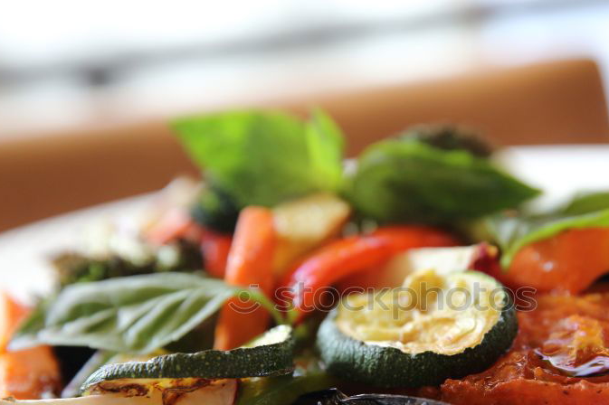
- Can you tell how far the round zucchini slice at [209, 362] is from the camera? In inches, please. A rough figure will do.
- It's about 11 in away.
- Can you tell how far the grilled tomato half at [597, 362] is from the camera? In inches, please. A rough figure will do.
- It's about 11 in away.
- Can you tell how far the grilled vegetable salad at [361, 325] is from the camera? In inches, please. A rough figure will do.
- It's about 12 in away.
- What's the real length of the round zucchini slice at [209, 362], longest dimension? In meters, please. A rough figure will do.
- I make the round zucchini slice at [209, 362] about 0.05 m.
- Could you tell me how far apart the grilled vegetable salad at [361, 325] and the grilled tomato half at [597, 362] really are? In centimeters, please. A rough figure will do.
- About 6 cm apart.
